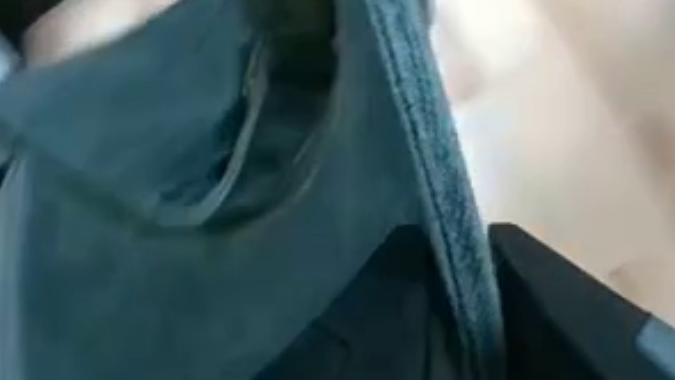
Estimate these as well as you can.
Q: Report the depth value at point (x=399, y=259). [m] Answer in a sentence.
A: The distance between the lens and point (x=399, y=259) is 0.092 m.
Q: Which is the closer of the two, point (x=463, y=312) or point (x=646, y=136)? Answer in a sentence.
A: Comparing point (x=463, y=312) and point (x=646, y=136), the smaller distance from the camera belongs to point (x=463, y=312).
Q: Depth of point (x=605, y=211) from the viewer? [m] Answer in a sentence.
A: The distance from the camera to point (x=605, y=211) comes out to 0.385 m.
Q: Tell me the distance from the camera to point (x=580, y=232). [m] Answer in a sentence.
A: From where the picture was taken, point (x=580, y=232) is about 0.388 m away.
